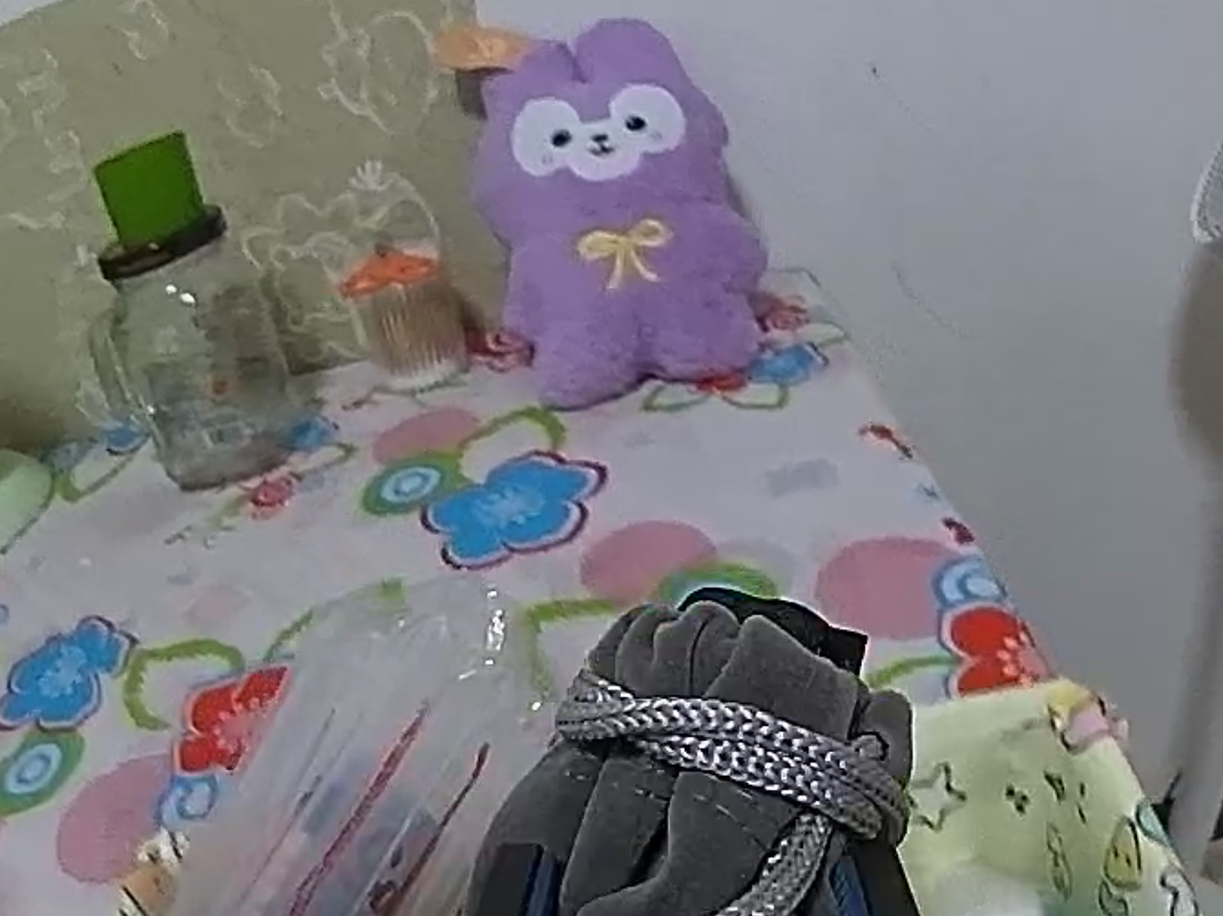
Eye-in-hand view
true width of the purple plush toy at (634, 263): 12.4 centimeters
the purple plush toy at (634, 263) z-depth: 54.8 centimeters
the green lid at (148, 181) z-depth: 49.7 centimeters
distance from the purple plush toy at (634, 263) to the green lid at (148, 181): 25.6 centimeters
